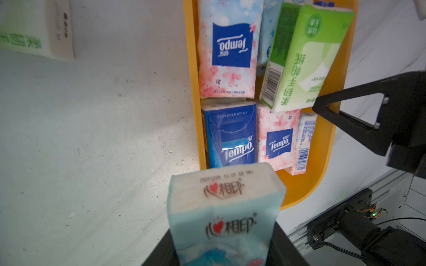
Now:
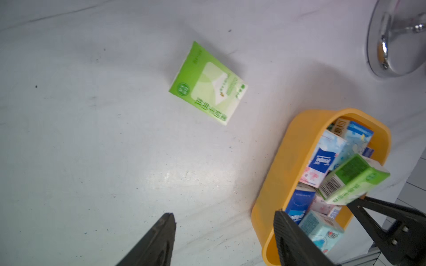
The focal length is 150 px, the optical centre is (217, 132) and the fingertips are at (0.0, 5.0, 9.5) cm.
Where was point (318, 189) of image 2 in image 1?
[259, 97]
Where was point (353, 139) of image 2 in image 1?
out of view
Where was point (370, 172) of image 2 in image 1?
[307, 17]
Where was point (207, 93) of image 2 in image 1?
out of view
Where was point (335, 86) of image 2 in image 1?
out of view
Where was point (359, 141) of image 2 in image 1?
out of view
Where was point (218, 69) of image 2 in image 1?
out of view
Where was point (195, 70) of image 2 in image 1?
out of view
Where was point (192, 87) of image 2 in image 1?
out of view
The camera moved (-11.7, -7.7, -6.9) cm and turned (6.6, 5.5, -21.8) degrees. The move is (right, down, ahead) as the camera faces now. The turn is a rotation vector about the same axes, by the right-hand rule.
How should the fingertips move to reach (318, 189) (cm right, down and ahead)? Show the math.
Same point in image 1: (259, 97)
Lens distortion: small
Without the rotation = (259, 97) rotated by (-6.6, -5.5, 21.8) degrees = (250, 130)
Shift in x = 250 - 318 = -68 px
Pixels from centre = 250 - 217 = 33 px
Depth = (focal length · move right - pixels from centre · move ahead) / shift = (150 · (-11.7) - 33 · (-6.9)) / (-68) = (-1755 - (-227.7)) / (-68) = -1527.3 / (-68) = 22.5 cm
Right of the camera ≈ 15.1 cm
Down from the camera ≈ 8.0 cm
Offset = (right, down, depth) - fingertips = (15.1, 8.0, 22.5) - (0.0, 5.0, 9.5) = (15.1, 3.0, 13.0) cm
Between the fingers? no
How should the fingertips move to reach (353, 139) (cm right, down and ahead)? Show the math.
Same point in image 1: out of view, so can't triangulate
Estimated depth ≈ 20.3 cm
Right of the camera = (x - centre x) · depth / focal length = (353 - 217) · 20.3 / 150 = 18.4 cm
Down from the camera = (y - centre y) · depth / focal length = (139 - 132) · 20.3 / 150 = 0.9 cm
Offset = (right, down, depth) - fingertips = (18.4, 0.9, 20.3) - (0.0, 5.0, 9.5) = (18.4, -4.1, 10.8) cm
Between the fingers? no
